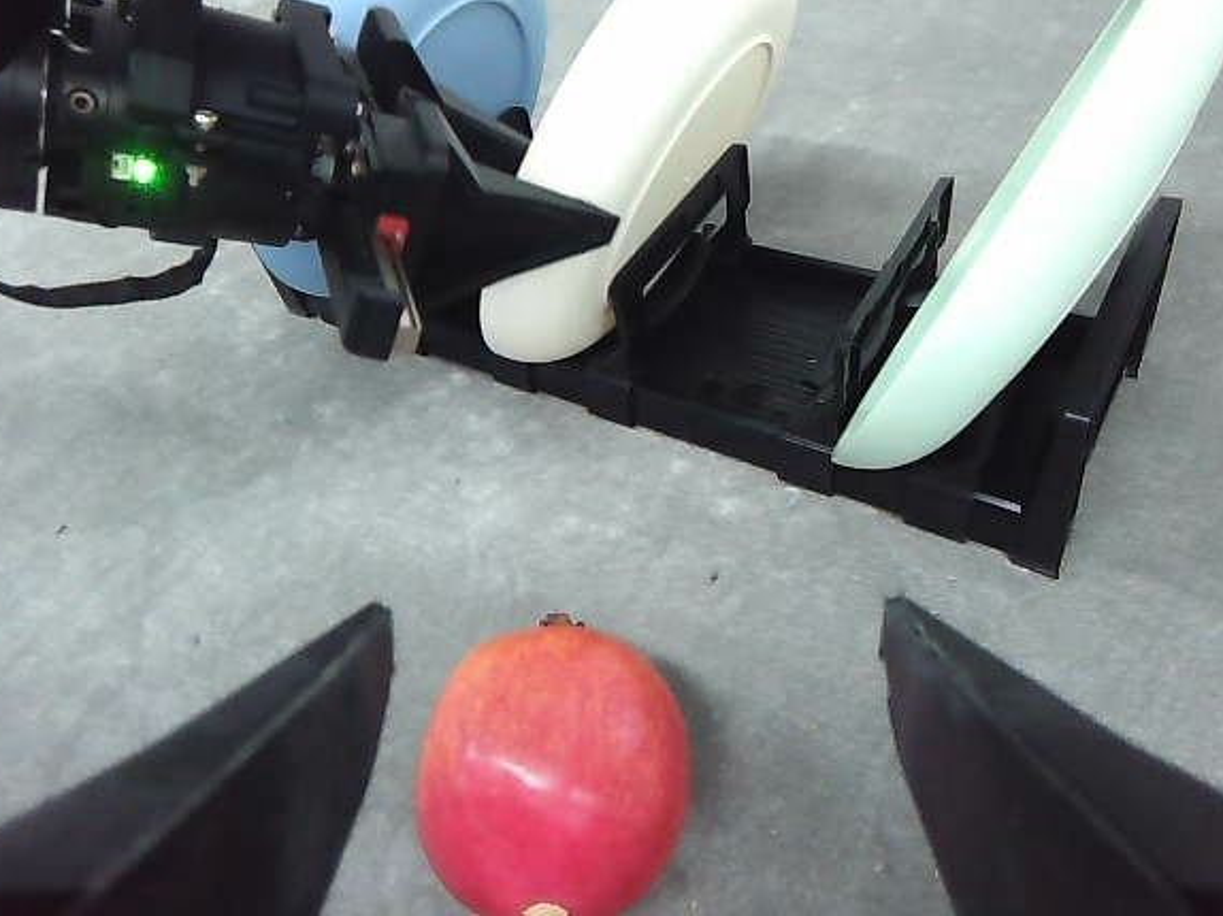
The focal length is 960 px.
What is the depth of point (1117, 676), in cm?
30.5
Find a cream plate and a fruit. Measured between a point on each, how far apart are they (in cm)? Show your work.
Cream plate: at (659, 105), depth ~ 30.7 cm
Fruit: at (550, 780), depth ~ 24.5 cm
Difference across the image ~ 19.3 cm
Depth difference = 30.7 - 24.5 = 6.2 cm
Distance = sqrt(difference across the image**2 + depth difference**2) = sqrt(19.3**2 + 6.2**2) = 20.3 cm
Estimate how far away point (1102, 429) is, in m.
0.372
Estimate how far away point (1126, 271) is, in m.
0.322
